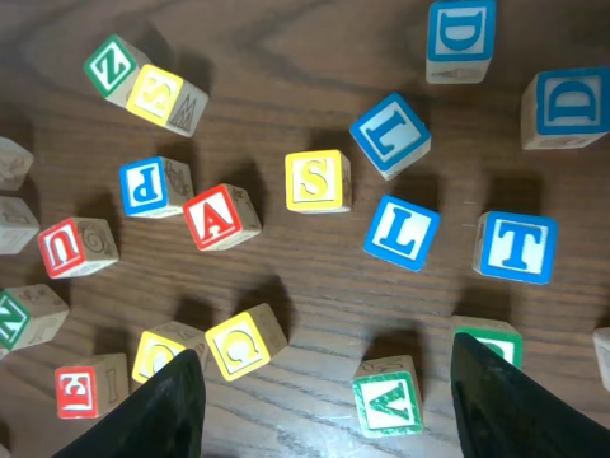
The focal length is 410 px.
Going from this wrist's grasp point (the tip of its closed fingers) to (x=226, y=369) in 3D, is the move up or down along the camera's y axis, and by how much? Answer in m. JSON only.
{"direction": "down", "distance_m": 0.042}

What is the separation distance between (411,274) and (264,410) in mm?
120

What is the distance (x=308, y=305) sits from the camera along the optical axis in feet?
0.798

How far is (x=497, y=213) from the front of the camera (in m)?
0.188

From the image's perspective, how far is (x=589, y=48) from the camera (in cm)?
20.6

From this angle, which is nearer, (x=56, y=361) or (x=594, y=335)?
(x=594, y=335)

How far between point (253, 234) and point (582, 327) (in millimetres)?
183

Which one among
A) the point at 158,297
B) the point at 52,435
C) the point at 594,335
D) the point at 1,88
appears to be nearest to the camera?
the point at 594,335

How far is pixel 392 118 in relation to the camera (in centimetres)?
20.3

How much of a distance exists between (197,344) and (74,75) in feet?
0.692

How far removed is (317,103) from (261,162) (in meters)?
0.049

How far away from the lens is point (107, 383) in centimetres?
25.7

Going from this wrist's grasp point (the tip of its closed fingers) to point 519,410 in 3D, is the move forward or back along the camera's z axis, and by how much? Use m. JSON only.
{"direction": "back", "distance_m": 0.031}

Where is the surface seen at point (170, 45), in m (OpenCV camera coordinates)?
(-0.089, -0.122, 0.275)

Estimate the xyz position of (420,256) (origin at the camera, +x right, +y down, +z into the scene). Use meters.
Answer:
(0.055, 0.013, 0.197)

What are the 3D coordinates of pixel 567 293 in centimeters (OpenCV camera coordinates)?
(13.4, 3.3, 20.6)

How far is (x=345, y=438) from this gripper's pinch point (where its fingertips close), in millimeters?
165

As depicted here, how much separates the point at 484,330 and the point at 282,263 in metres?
0.116

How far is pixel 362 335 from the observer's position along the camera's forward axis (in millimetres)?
234

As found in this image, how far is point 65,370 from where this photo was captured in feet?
0.831

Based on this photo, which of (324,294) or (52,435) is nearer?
(324,294)

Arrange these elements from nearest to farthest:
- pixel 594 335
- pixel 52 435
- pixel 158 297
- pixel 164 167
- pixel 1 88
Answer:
pixel 594 335 < pixel 164 167 < pixel 158 297 < pixel 52 435 < pixel 1 88

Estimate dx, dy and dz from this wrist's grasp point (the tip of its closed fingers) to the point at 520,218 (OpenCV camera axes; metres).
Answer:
(0.096, -0.039, 0.090)

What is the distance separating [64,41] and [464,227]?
30.4cm

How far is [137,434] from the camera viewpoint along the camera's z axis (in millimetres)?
65

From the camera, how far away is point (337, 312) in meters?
0.238

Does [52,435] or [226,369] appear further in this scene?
[52,435]
